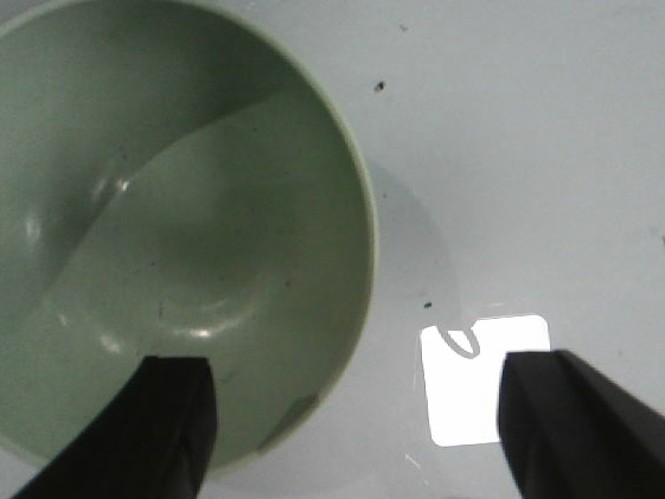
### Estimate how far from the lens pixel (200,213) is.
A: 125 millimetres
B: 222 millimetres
B

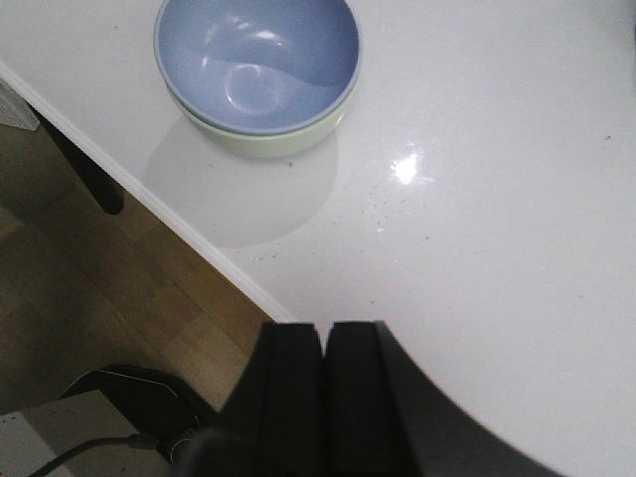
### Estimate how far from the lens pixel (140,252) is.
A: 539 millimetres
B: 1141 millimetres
B

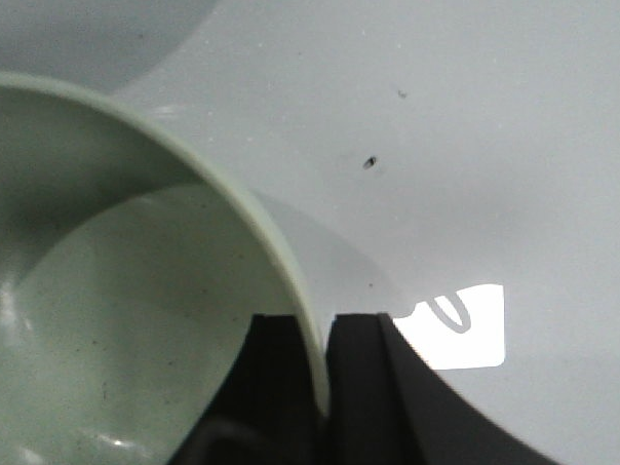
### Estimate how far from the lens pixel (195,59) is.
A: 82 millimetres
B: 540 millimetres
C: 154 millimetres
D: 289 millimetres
C

